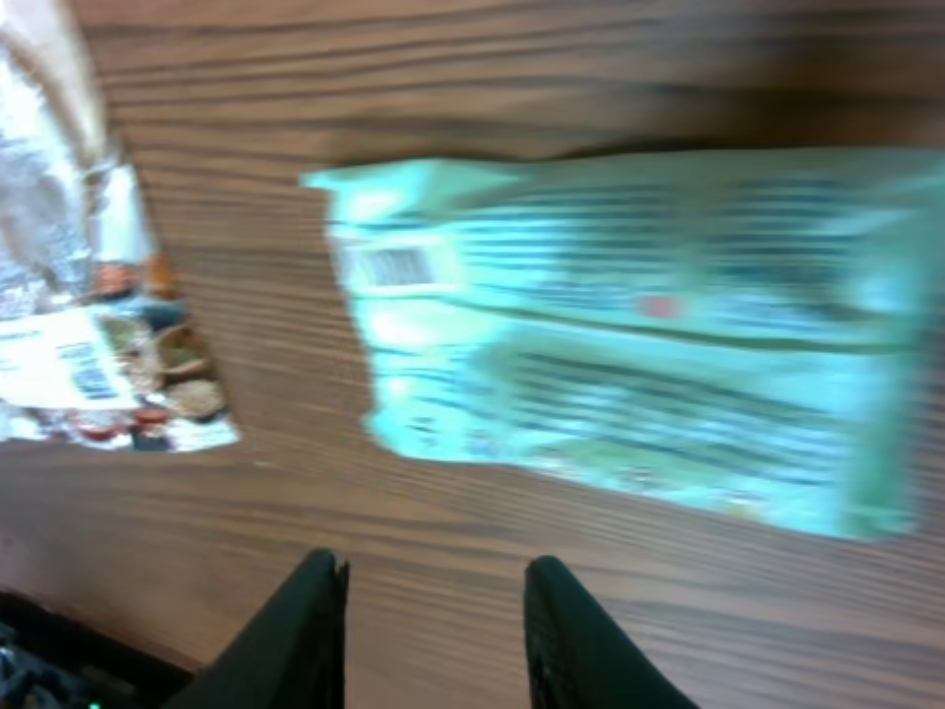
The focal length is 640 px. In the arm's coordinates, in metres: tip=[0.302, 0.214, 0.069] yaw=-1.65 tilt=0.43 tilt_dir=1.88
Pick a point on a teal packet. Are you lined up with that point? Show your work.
Teal packet: pixel (644, 318)
Spot straight below the gripper: (550, 384)
Offset right in the image ≈ 0.016 m
Offset up in the image ≈ 0.020 m
Image right, in the arm's axes = (cos(yaw), sin(yaw)) = (cos(-1.65), sin(-1.65)) = (-0.079, -0.997)
Image up, in the arm's axes = (-sin(yaw), cos(yaw)) = (0.997, -0.079)
Move = offset right × image right + offset up × image up = 0.016 × (-0.079, -0.997) + 0.020 × (0.997, -0.079) = (0.019, -0.018) m
Target = tip + move = (0.302, 0.214) + (0.019, -0.018) = (0.321, 0.196) m
Distance to move = √(0.019² + (-0.018)²) = 0.026 m
Lined up (within 0.02 m)? 0.026 ≥ 0.02, so no
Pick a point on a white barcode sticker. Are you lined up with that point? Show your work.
White barcode sticker: pixel (42, 357)
Spot straight below the gripper: (550, 384)
Offset right in the image ≈ -0.168 m
Offset up in the image ≈ -0.035 m (as if seen from straight overhead; perspective puts the point's pixel above the landing spot)
Image right, in the arm's axes = (cos(yaw), sin(yaw)) = (cos(-1.65), sin(-1.65)) = (-0.079, -0.997)
Image up, in the arm's axes = (-sin(yaw), cos(yaw)) = (0.997, -0.079)
Move = offset right × image right + offset up × image up = -0.168 × (-0.079, -0.997) + (-0.035) × (0.997, -0.079) = (-0.022, 0.170) m
Target = tip + move = (0.302, 0.214) + (-0.022, 0.170) = (0.280, 0.384) m
Distance to move = √((-0.022)² + 0.170²) = 0.171 m
Lined up (within 0.02 m)? 0.171 ≥ 0.02, so no
